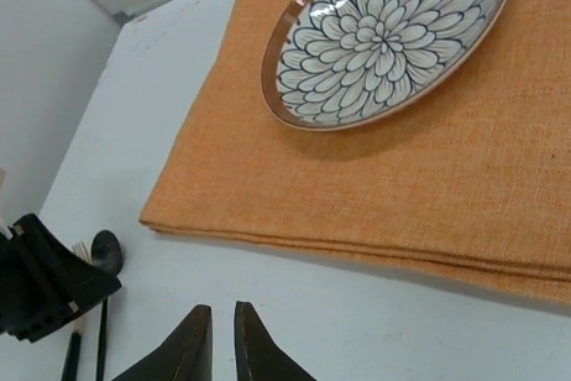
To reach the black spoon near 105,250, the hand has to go left.
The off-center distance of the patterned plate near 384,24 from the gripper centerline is 0.124 m right.
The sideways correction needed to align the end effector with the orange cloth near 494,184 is 0.157 m right.
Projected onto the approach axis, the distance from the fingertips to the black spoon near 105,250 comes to 0.258 m.
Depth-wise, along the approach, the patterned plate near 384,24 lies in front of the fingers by 0.314 m.
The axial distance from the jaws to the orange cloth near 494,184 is 0.133 m.
